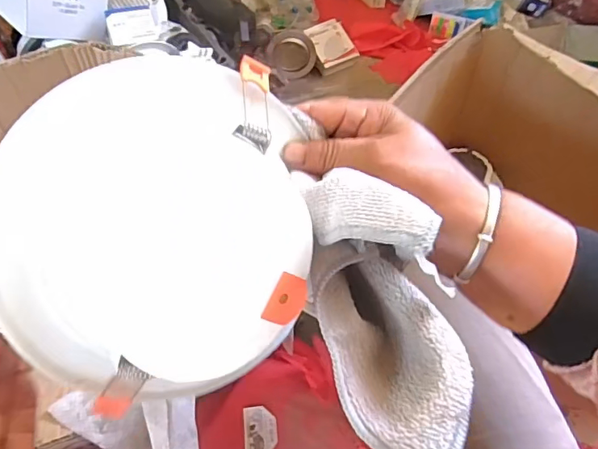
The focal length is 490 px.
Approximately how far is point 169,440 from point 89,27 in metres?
0.790

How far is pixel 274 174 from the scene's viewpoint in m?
0.281

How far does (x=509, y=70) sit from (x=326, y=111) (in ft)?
2.380

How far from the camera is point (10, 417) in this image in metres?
0.297

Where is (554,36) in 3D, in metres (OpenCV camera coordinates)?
(0.750, -0.552, 1.428)

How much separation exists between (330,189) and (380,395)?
0.351 ft

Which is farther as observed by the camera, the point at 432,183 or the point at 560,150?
the point at 560,150

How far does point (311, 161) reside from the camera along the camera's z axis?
28.0 centimetres

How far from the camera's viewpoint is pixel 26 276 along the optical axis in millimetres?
242

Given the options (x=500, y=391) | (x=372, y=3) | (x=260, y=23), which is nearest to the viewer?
(x=500, y=391)

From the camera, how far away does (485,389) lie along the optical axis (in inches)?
15.93

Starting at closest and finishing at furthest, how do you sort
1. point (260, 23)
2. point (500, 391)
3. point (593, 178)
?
point (500, 391) < point (593, 178) < point (260, 23)

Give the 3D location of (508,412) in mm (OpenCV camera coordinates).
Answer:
(169, 151, 401)

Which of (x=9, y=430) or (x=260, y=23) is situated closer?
(x=9, y=430)

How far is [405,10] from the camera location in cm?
149.8

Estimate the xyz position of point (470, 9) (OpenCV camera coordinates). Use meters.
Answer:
(0.503, -0.634, 1.428)

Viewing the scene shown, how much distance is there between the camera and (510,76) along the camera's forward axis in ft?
2.902

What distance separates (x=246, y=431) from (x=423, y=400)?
664 millimetres

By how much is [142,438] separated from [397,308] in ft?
0.864

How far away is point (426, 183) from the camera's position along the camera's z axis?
265 mm

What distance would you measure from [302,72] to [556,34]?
0.760 metres

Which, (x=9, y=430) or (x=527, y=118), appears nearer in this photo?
(x=9, y=430)

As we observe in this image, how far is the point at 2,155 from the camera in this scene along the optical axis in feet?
0.718
